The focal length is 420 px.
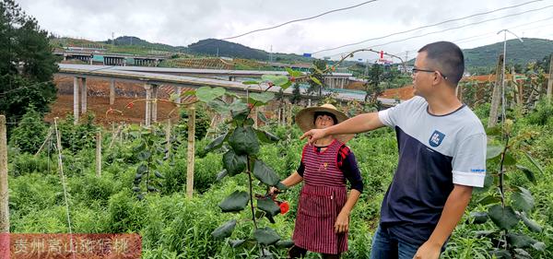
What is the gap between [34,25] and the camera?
25453 mm

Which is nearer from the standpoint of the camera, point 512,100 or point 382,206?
point 382,206

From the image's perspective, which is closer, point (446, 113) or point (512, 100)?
point (446, 113)

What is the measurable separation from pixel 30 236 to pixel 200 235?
1.37 m

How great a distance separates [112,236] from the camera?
10.6ft

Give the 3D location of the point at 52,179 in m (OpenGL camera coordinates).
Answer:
(-3.88, -0.86, -7.23)

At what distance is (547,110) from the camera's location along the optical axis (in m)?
8.12

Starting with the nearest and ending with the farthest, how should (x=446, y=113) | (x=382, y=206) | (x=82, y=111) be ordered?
(x=446, y=113), (x=382, y=206), (x=82, y=111)

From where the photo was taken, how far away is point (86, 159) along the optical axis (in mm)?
9109

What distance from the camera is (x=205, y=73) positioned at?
40.4 meters

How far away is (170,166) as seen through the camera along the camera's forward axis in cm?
594

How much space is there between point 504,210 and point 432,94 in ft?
2.89

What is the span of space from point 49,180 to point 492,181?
7.09 m

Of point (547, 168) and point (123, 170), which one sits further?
point (123, 170)

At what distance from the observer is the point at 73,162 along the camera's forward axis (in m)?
8.49

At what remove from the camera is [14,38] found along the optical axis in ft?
79.1

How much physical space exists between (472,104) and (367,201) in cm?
1272

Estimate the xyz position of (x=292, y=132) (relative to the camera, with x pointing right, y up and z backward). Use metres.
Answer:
(0.33, -0.06, -8.65)

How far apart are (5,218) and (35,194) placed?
9.34ft

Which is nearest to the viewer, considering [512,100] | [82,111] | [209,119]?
[512,100]

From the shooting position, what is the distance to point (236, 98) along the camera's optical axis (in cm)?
171

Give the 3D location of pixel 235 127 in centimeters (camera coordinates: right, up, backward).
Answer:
(-17, 1, -178)

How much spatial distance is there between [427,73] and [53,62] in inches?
1109
